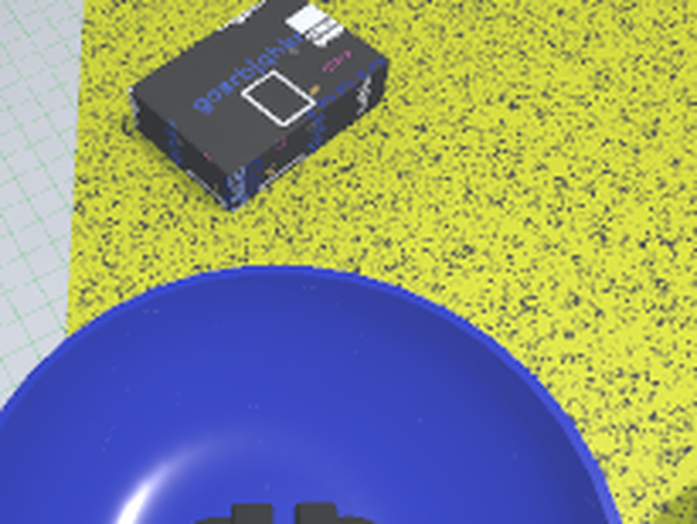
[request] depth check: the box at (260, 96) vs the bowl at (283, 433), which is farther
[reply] the box
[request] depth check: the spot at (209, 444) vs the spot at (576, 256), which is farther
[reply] the spot at (576, 256)
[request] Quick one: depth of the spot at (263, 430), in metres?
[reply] 0.210 m
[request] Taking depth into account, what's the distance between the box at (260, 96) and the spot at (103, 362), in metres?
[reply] 0.111 m
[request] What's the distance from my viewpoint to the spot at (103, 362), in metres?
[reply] 0.190 m
